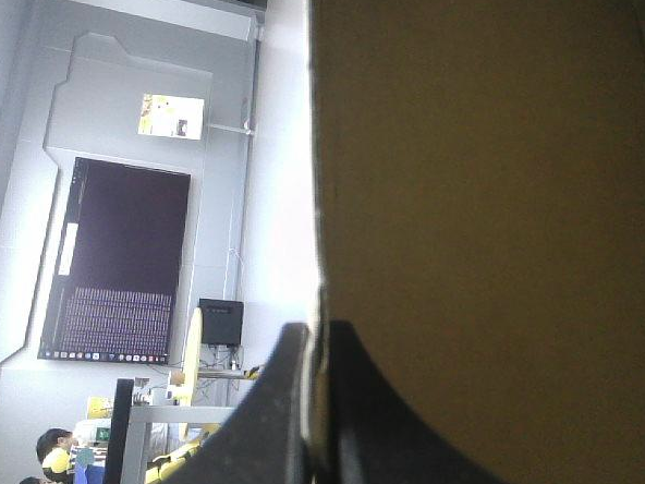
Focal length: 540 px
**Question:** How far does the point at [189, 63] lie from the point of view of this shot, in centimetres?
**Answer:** 499.3 centimetres.

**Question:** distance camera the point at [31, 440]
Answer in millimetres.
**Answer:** 4055 millimetres.

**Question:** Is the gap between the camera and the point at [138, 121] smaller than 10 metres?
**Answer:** Yes.

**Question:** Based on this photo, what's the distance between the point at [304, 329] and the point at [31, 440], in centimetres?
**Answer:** 472.1 centimetres.

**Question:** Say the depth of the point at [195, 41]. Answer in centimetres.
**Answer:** 504.4 centimetres.

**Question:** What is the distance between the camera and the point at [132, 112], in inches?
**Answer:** 187.3 inches.

